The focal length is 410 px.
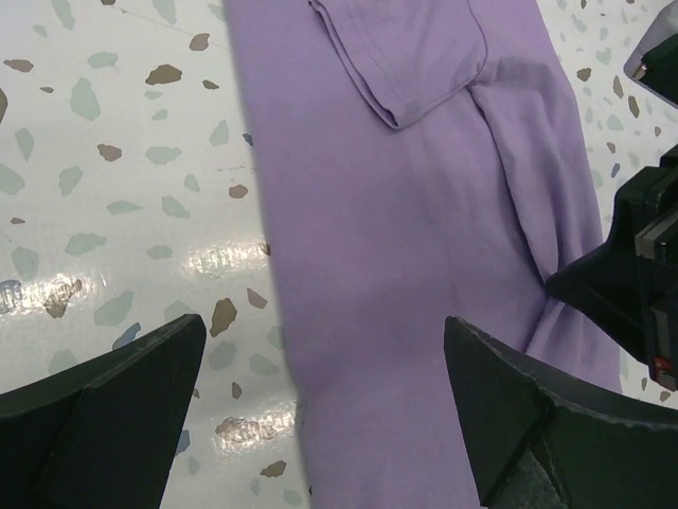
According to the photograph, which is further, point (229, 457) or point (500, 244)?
point (500, 244)

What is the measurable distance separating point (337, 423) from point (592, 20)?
39.3 cm

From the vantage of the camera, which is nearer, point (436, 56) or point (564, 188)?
point (436, 56)

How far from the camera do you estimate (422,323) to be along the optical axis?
25.1 cm

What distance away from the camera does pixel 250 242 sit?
0.227 metres

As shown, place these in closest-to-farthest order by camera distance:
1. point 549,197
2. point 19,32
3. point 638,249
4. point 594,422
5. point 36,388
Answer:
1. point 594,422
2. point 36,388
3. point 638,249
4. point 19,32
5. point 549,197

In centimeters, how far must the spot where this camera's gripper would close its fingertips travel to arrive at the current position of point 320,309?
8.5

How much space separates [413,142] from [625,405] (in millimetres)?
219

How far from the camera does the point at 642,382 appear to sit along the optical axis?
32.1 cm

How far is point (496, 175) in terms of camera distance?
0.949 feet

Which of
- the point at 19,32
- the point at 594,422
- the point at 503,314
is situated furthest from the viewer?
the point at 503,314

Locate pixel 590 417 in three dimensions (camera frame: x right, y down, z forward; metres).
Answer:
(0.039, 0.025, 0.064)

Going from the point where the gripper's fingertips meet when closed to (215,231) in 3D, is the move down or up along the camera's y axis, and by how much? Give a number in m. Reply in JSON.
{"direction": "up", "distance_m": 0.038}

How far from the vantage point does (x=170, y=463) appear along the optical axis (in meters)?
0.120

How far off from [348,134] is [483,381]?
0.600ft

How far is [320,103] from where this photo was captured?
24.9 centimetres

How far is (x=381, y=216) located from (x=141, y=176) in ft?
0.442

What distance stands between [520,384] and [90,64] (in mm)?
243

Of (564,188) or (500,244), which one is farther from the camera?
(564,188)

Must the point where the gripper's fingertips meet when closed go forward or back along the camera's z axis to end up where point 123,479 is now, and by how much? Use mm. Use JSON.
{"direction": "back", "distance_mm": 55}

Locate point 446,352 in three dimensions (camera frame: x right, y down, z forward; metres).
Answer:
(0.036, 0.034, 0.148)

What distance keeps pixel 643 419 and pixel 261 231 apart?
0.195 m

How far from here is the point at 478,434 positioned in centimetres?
11.3

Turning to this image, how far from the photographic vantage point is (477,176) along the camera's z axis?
283 mm

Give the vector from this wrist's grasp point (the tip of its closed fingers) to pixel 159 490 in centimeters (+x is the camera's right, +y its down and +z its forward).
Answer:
(-4.3, 3.9, -3.6)

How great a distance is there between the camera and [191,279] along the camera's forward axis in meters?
0.213

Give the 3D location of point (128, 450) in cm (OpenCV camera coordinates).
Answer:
(-5.1, 4.5, 9.6)
